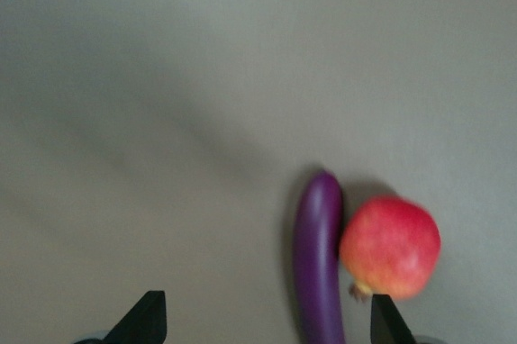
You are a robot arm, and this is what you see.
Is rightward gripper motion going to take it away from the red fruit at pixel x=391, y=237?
nope

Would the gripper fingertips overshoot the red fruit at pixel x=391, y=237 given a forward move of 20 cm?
yep

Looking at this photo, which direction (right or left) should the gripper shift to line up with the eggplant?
right

